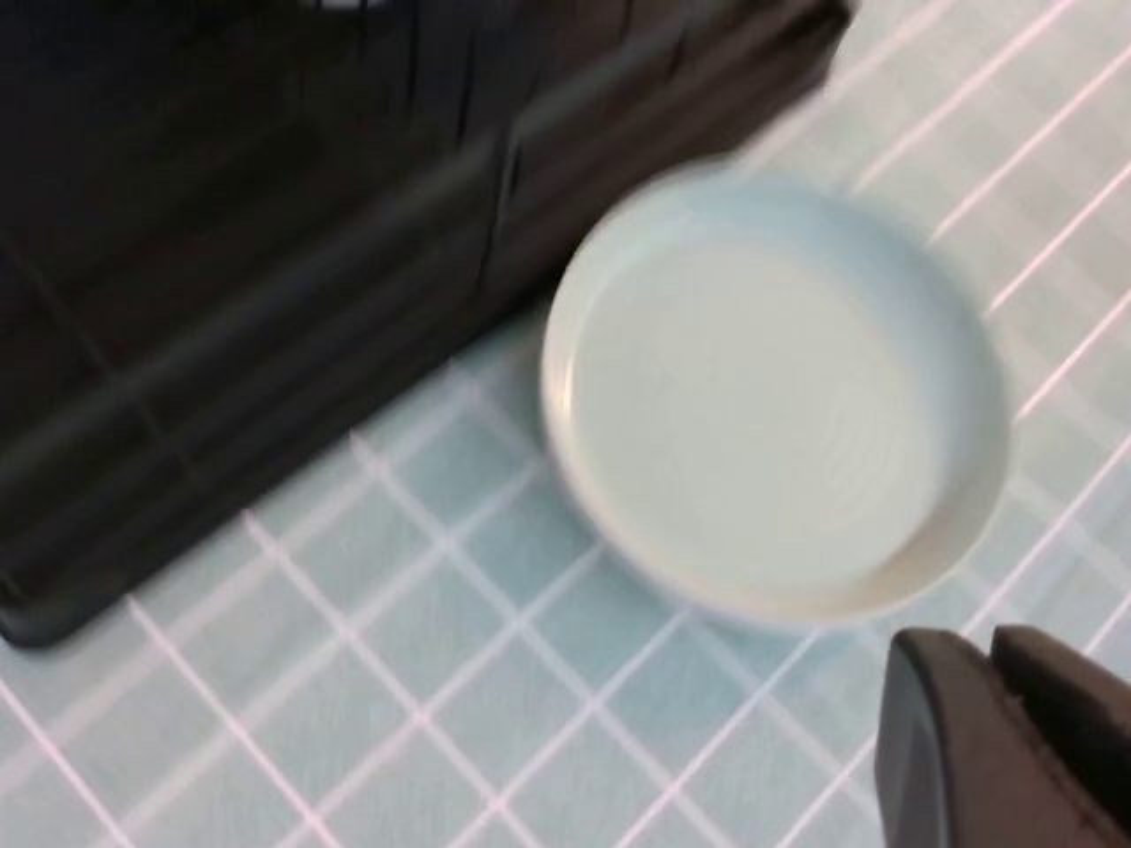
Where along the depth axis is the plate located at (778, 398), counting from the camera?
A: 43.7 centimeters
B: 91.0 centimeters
A
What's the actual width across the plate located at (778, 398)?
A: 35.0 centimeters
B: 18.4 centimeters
B
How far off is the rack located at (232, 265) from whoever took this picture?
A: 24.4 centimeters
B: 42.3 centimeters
B
